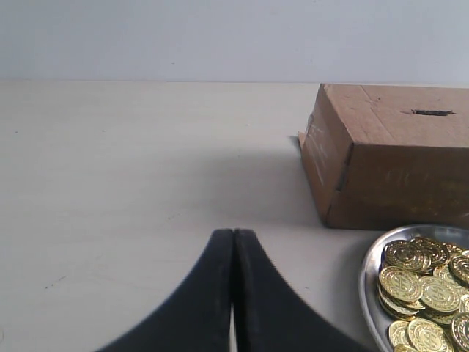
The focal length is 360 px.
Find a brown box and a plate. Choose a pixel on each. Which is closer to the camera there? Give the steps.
Brown box: at (385, 148), depth ≈ 31.7 cm
Plate: at (378, 322), depth ≈ 28.7 cm
Comparison: 28.7 < 31.7
Closer: plate
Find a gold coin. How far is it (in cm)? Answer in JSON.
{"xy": [399, 282], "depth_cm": 31.0}
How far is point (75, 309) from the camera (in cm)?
28.8
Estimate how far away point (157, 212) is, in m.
0.382
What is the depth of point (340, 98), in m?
0.391
